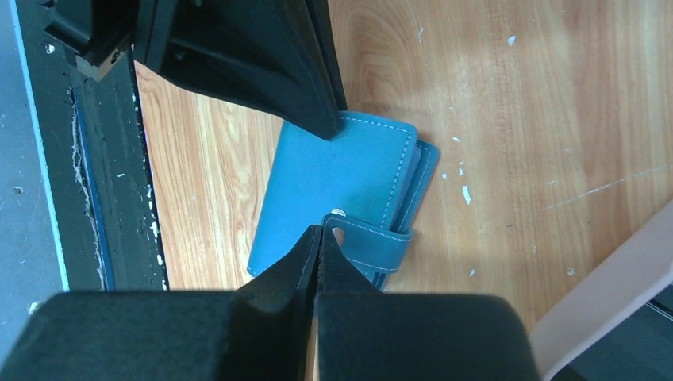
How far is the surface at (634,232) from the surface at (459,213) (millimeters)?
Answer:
About 67 millimeters
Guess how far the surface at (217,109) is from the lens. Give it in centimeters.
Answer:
About 22 centimeters
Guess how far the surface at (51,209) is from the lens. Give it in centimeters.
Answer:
About 30 centimeters
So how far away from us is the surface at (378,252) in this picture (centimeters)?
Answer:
About 16 centimeters
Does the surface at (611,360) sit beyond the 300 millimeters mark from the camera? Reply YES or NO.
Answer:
NO
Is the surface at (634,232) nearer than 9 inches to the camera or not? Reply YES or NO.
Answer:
YES
